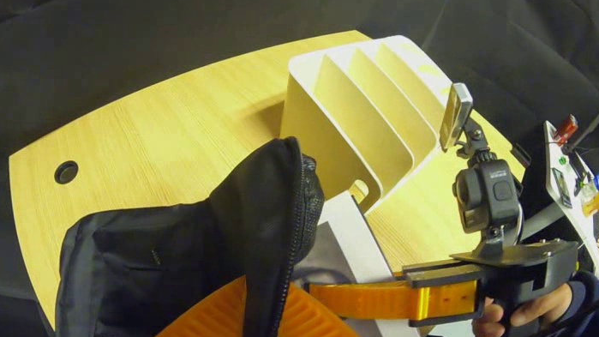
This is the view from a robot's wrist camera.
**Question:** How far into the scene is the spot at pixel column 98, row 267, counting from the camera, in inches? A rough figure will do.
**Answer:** Close to 10in.

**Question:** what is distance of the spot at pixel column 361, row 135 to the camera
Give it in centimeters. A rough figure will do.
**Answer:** Close to 43cm.

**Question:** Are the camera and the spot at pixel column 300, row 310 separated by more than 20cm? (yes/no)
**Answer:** No.

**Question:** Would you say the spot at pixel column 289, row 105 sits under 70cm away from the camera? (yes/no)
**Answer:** Yes.

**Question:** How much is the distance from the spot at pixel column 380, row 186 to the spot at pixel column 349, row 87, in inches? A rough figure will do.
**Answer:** Roughly 7in.

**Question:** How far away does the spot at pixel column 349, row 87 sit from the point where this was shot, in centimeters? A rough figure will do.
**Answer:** About 40cm.

